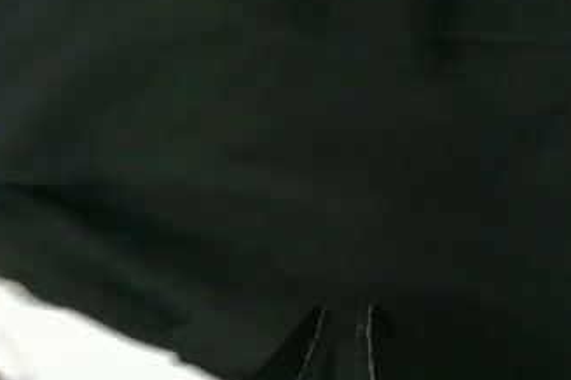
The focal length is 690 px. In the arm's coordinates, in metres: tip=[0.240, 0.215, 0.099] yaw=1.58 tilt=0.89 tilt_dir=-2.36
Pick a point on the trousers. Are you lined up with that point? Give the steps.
Trousers: pixel (334, 68)
Spot straight below the gripper: (515, 243)
Offset right in the picture ~ -0.060 m
Offset up in the picture ~ 0.049 m
Picture right, in the arm's axes = (cos(yaw), sin(yaw)) = (cos(1.58), sin(1.58)) = (-0.009, 1.000)
Picture up, in the arm's axes = (-sin(yaw), cos(yaw)) = (-1.000, -0.009)
Move = offset right * picture right + offset up * picture up = -0.060 * (-0.009, 1.000) + 0.049 * (-1.000, -0.009) = (-0.048, -0.060) m
Target = tip + move = (0.240, 0.215) + (-0.048, -0.060) = (0.192, 0.155) m
Distance to move = sqrt((-0.048)**2 + (-0.060)**2) = 0.077 m
Lined up (within 0.02 m)? 0.077 >= 0.02, so no
